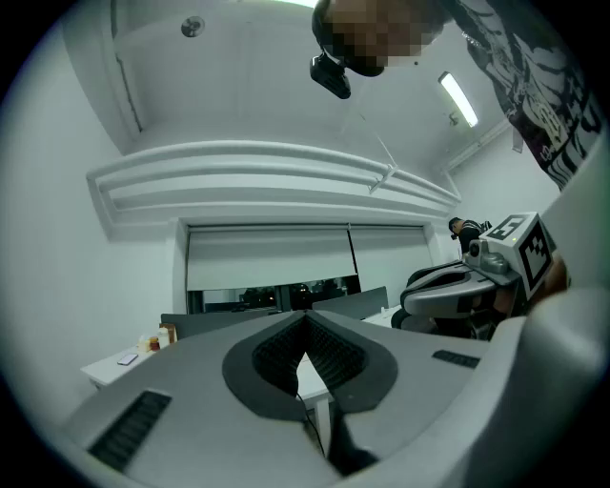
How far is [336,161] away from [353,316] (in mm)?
1273

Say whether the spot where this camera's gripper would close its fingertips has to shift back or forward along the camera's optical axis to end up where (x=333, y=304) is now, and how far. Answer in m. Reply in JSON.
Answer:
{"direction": "forward", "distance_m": 0.985}

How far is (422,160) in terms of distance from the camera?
2.149m

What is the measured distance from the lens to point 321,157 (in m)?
0.952

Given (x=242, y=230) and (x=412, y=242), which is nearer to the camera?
(x=242, y=230)

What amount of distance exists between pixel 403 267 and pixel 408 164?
79.70 inches

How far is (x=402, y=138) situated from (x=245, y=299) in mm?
3231

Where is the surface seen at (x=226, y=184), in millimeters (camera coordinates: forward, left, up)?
(1082, 652, 500)

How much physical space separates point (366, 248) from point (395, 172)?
0.927 meters

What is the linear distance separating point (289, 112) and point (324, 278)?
6.664 feet

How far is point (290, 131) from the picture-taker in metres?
1.605

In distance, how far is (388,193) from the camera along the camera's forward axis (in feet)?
5.405

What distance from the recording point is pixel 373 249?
1.720 meters

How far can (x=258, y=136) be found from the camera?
1501 millimetres

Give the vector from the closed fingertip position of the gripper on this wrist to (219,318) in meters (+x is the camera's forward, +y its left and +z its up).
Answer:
(0.731, 0.583, -0.466)

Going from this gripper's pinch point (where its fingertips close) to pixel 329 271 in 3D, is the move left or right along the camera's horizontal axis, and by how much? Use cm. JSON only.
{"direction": "right", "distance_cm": 26.3}

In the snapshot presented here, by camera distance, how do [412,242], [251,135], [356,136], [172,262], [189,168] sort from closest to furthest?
[189,168]
[172,262]
[251,135]
[356,136]
[412,242]

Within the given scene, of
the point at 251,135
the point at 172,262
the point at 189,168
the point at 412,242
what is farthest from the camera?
the point at 412,242

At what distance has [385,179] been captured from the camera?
3.944 ft

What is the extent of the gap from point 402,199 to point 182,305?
2763 mm

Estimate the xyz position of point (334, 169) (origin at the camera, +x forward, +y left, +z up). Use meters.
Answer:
(1.157, -0.266, 0.648)

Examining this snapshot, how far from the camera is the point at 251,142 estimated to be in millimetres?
781

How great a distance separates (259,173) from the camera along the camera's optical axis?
3.335ft

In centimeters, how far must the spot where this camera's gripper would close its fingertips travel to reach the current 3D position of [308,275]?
132.2

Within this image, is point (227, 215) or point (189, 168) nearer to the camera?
point (189, 168)

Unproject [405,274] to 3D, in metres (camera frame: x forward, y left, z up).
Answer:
(1.780, -1.457, -0.438)

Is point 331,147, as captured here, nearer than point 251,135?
No
